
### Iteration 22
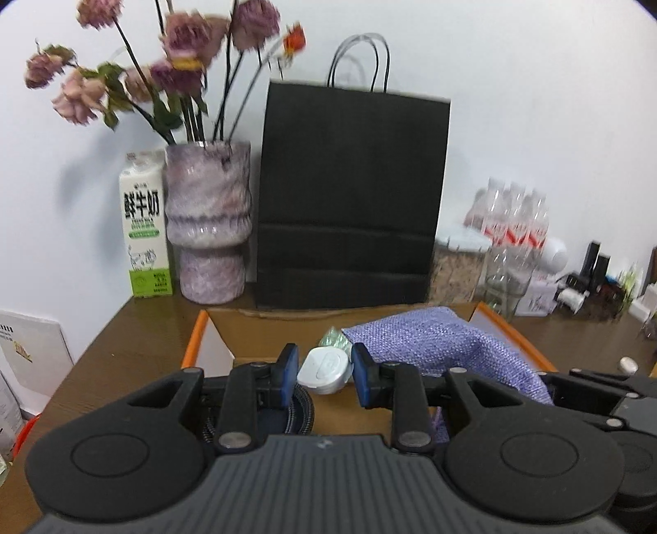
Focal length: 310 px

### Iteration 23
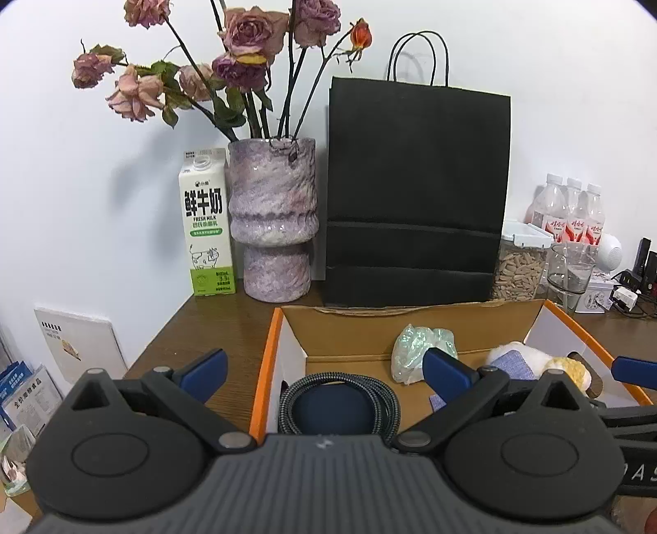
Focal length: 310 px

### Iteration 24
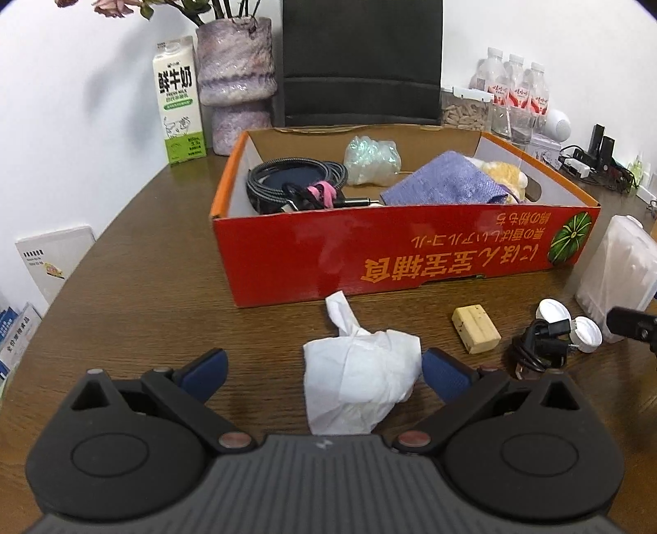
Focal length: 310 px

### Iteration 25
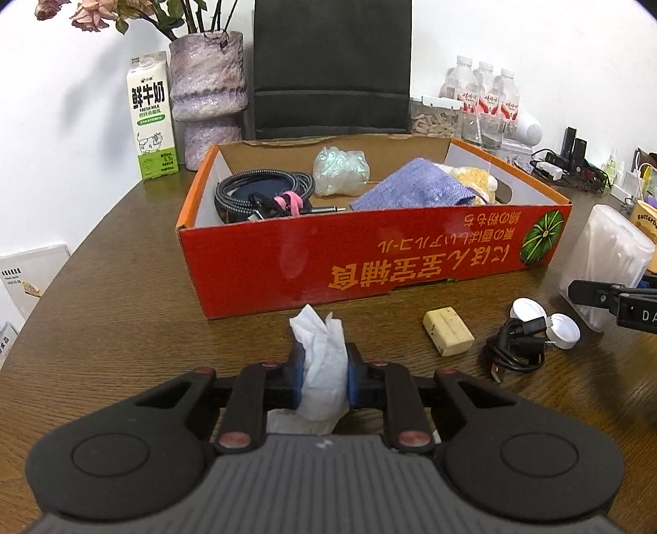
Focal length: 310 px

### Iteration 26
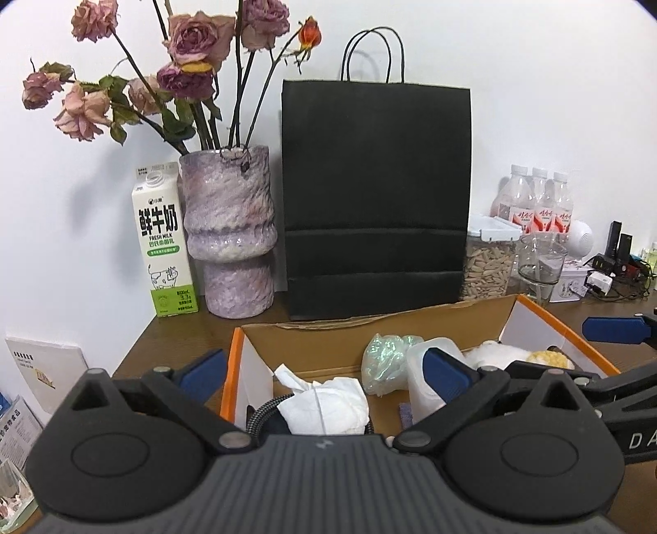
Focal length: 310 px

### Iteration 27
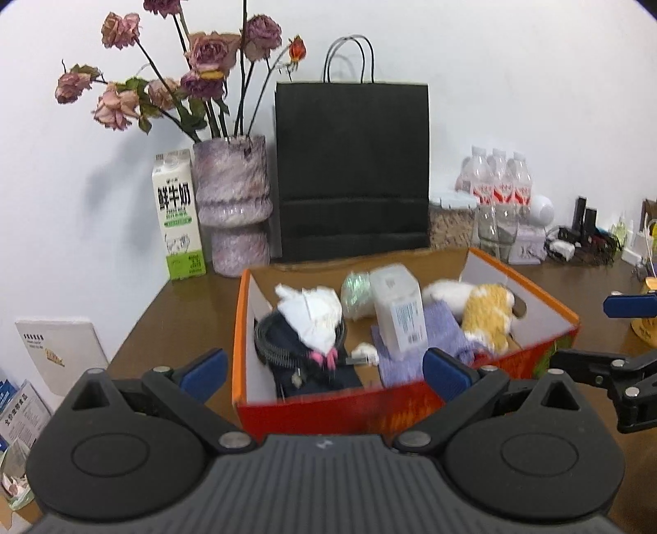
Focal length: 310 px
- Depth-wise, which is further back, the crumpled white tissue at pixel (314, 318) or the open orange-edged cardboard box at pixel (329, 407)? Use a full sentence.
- Of the two, the crumpled white tissue at pixel (314, 318) and the open orange-edged cardboard box at pixel (329, 407), the farther is the crumpled white tissue.
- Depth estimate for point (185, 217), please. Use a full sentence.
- Along the camera's viewing axis, point (185, 217) is 496 mm out.
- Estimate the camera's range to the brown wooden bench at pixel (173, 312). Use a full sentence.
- The estimated depth of the brown wooden bench at pixel (173, 312) from the camera is 422 mm.
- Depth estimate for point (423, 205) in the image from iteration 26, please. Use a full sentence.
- The camera sees point (423, 205) in the image from iteration 26 at a depth of 388 mm.
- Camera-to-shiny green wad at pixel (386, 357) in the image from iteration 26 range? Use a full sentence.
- The camera sees the shiny green wad at pixel (386, 357) in the image from iteration 26 at a depth of 272 mm.
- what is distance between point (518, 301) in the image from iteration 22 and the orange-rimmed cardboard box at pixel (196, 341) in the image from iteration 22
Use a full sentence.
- The vector from point (518, 301) in the image from iteration 22 to the orange-rimmed cardboard box at pixel (196, 341) in the image from iteration 22 has a length of 506 mm.
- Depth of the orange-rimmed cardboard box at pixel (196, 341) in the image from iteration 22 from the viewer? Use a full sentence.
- The orange-rimmed cardboard box at pixel (196, 341) in the image from iteration 22 has a depth from the camera of 248 mm.
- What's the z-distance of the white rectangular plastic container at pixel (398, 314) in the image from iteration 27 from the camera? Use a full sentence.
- Looking through the camera, the white rectangular plastic container at pixel (398, 314) in the image from iteration 27 is about 278 mm away.
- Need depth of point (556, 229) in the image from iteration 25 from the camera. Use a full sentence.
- Measured from the camera, point (556, 229) in the image from iteration 25 is 225 mm away.
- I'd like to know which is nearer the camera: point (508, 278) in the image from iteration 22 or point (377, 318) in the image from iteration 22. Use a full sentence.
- Comparing point (508, 278) in the image from iteration 22 and point (377, 318) in the image from iteration 22, the smaller distance from the camera belongs to point (377, 318) in the image from iteration 22.
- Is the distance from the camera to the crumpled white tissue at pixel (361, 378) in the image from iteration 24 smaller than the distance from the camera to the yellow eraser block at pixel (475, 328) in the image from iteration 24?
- Yes.
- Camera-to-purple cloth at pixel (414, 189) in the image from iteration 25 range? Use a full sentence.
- The distance between the camera and the purple cloth at pixel (414, 189) in the image from iteration 25 comes out to 263 mm.
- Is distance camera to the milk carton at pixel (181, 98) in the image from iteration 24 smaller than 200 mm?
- No.
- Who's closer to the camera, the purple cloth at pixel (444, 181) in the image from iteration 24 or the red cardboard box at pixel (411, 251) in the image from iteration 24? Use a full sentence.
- Between the red cardboard box at pixel (411, 251) in the image from iteration 24 and the purple cloth at pixel (444, 181) in the image from iteration 24, the nearer to the camera turns out to be the red cardboard box.
